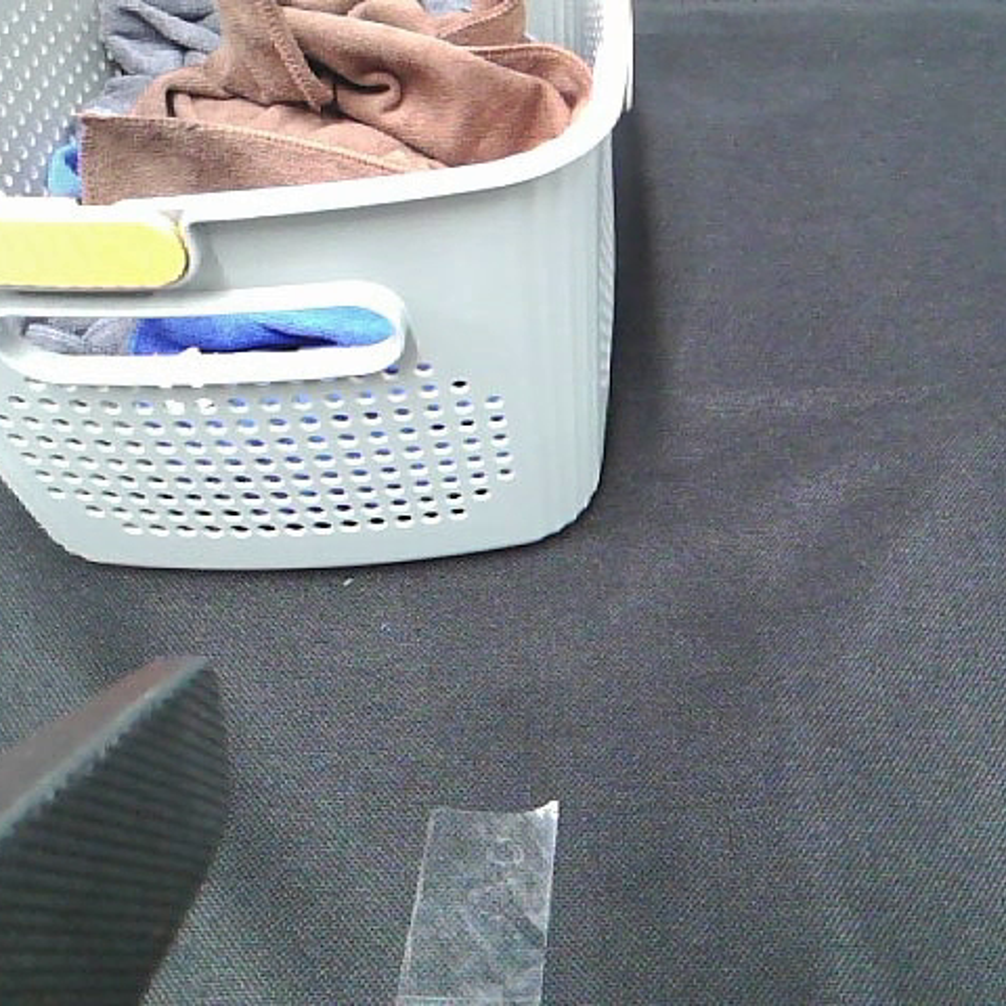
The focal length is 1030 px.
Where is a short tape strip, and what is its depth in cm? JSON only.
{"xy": [489, 891], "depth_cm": 34.3}
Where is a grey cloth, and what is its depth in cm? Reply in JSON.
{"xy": [166, 34], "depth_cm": 53.7}
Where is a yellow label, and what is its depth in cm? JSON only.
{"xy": [74, 248], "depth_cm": 27.3}
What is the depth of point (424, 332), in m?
0.319
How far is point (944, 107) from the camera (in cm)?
63.9
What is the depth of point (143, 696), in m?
0.103
